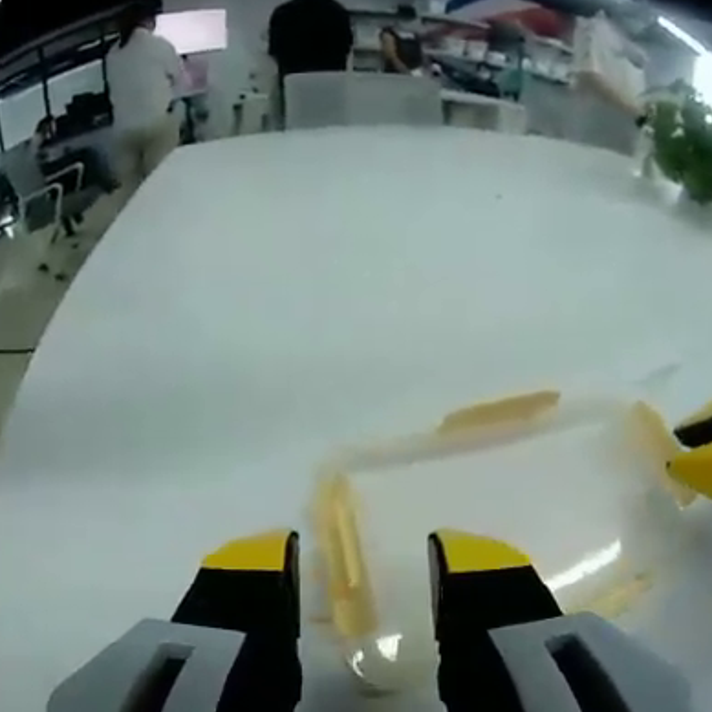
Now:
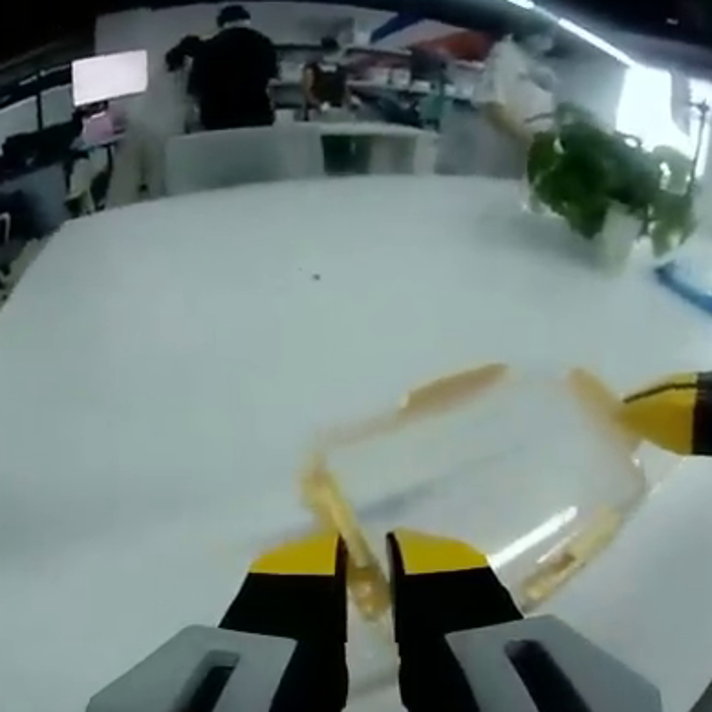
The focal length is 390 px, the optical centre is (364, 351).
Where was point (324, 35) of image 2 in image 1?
[400, 3]
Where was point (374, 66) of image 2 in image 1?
[449, 36]
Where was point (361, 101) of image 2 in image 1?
[441, 69]
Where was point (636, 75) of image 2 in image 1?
[707, 63]
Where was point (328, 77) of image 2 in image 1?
[406, 44]
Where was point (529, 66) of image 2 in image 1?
[623, 43]
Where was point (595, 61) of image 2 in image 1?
[669, 46]
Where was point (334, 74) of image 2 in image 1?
[411, 41]
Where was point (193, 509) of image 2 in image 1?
[480, 385]
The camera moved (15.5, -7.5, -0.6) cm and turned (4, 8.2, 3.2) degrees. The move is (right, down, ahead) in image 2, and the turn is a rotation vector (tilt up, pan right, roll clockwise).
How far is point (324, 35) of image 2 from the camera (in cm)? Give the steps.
In image 1: (400, 3)
Lens distortion: too large to triangulate
Depth ≈ 300.8 cm
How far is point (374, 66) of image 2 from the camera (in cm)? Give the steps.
In image 1: (449, 36)
Lens distortion: too large to triangulate
Depth ≈ 308.4 cm
